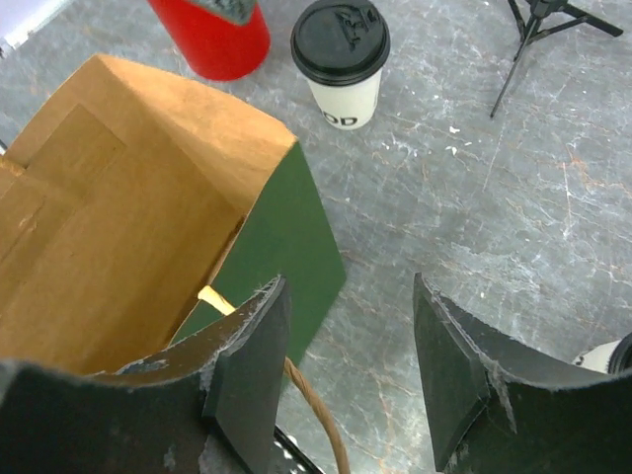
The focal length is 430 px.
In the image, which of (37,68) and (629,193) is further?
(37,68)

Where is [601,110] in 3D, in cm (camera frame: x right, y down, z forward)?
(31.6, -14.1, 44.2)

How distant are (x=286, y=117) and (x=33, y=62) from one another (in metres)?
0.339

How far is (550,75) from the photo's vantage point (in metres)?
0.462

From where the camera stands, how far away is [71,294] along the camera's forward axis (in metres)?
0.253

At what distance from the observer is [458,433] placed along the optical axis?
0.081 metres

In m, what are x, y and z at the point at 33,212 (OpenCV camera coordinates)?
(-0.134, -0.012, 0.216)

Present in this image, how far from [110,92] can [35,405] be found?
0.671 feet

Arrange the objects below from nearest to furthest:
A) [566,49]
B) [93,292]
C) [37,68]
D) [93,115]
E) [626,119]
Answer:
[93,115] < [93,292] < [626,119] < [566,49] < [37,68]

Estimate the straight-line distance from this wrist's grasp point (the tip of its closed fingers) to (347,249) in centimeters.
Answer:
29.4

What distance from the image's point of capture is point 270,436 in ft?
0.381

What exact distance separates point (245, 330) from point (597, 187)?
454 mm

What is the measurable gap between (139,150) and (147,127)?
0.014 metres

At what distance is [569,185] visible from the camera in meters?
0.425

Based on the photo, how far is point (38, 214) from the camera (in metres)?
0.219

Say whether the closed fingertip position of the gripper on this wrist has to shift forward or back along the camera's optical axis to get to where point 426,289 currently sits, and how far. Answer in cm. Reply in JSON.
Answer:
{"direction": "back", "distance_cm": 2.0}

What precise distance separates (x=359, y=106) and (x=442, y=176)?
4.55 inches

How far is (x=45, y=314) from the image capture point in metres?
0.245

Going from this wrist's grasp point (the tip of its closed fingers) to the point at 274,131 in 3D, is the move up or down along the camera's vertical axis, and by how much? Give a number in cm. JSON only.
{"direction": "up", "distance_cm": 6.2}

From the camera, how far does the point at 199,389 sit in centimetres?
6.6

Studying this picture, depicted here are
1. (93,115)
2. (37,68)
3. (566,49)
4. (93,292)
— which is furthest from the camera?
(37,68)

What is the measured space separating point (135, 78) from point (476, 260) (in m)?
0.339

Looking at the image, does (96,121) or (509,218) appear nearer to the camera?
(96,121)

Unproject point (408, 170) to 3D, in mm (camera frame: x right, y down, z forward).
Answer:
(101, -72, 456)

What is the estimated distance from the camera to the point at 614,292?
39.0 cm

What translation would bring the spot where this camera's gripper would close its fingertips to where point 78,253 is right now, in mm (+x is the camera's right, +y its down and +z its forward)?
(-142, -8, 97)

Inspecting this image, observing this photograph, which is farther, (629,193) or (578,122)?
(578,122)
